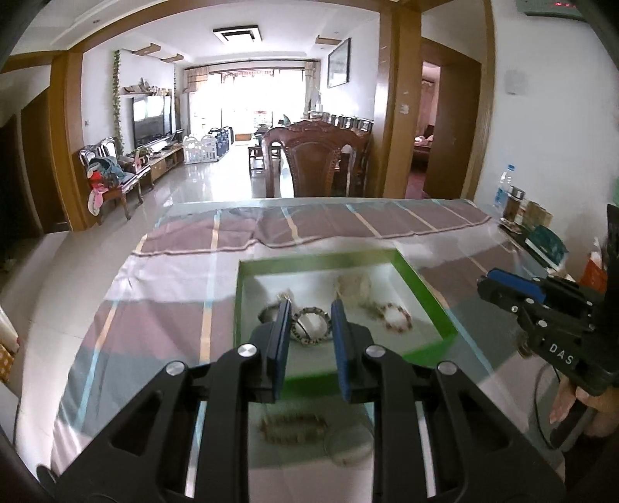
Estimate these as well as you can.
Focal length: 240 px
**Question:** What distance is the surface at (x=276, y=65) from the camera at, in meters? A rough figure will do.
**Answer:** 4.49 meters

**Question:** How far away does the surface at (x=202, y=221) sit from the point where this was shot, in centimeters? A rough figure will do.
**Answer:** 61 centimeters

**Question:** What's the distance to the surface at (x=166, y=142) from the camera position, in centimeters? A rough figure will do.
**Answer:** 391 centimeters

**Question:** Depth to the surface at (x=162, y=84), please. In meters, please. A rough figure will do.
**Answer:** 3.35 meters

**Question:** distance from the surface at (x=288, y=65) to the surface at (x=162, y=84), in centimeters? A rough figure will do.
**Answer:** 297 centimeters

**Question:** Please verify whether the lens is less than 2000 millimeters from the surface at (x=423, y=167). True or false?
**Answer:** False

